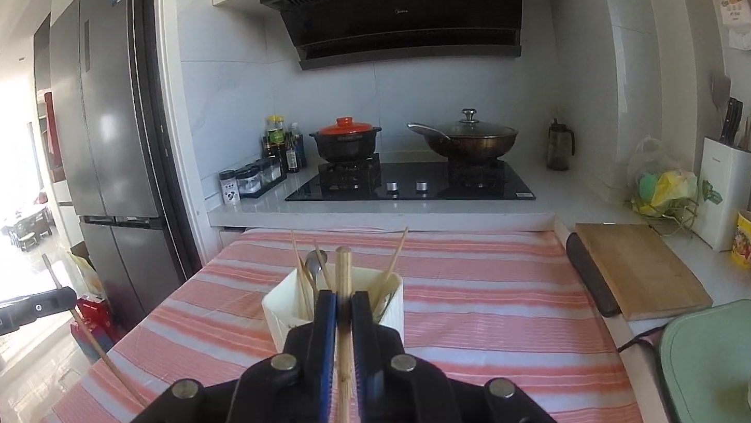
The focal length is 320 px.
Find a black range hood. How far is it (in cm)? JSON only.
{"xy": [398, 10], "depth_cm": 94.3}
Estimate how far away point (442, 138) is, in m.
0.87
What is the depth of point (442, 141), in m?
0.89
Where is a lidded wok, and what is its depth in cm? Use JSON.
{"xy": [468, 138], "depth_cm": 83.4}
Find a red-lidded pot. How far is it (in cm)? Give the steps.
Pixel: (345, 139)
Opposite edges: (316, 144), (377, 135)
Size in pixels = √((377 - 316)² + (144 - 135)²) = 62 px
Physical size ≈ 20.9 cm
Depth = focal length · physical size / size in pixels = 320 · 20.9 / 62 = 107.9 cm
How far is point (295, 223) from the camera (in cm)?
88.9
